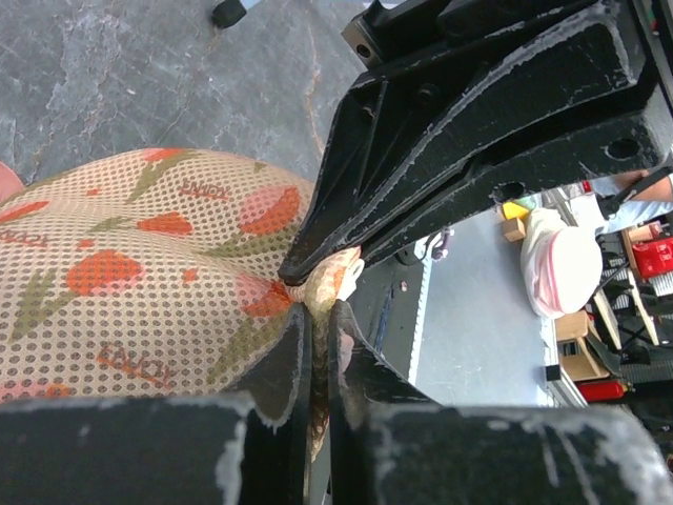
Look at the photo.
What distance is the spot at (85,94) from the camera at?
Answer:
27.4cm
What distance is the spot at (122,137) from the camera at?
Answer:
28.5cm
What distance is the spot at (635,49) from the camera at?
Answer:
11.1cm
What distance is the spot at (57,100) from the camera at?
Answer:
25.8cm
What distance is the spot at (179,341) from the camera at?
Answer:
13.5cm
